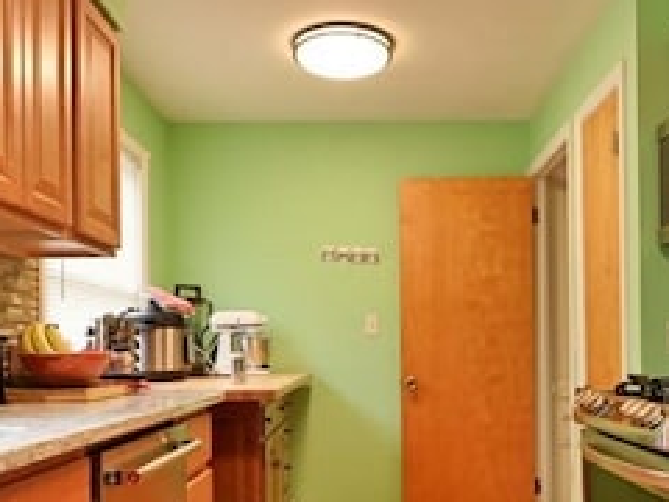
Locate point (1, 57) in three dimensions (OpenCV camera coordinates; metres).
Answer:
(-0.78, -0.44, 1.89)

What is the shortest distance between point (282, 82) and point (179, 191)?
3.42 feet

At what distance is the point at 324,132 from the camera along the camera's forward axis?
468 centimetres

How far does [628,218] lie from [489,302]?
5.37 feet

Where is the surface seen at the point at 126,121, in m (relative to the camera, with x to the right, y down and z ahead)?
(-1.02, -0.61, 3.91)

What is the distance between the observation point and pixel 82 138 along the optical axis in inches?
92.7

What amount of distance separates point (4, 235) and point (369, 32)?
174cm

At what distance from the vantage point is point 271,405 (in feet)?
10.5

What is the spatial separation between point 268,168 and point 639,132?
2.43 meters

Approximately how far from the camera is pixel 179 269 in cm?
461

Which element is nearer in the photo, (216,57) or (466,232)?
(216,57)

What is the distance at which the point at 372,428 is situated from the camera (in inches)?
175

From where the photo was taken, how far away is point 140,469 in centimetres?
159

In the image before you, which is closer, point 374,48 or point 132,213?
point 374,48

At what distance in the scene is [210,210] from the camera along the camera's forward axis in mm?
4652

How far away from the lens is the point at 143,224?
4.07 metres

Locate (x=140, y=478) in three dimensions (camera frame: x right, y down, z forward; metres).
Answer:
(-0.41, 0.49, 1.58)

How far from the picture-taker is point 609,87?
3.03 metres

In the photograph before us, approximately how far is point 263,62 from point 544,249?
1.94m

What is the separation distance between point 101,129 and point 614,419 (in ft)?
6.00
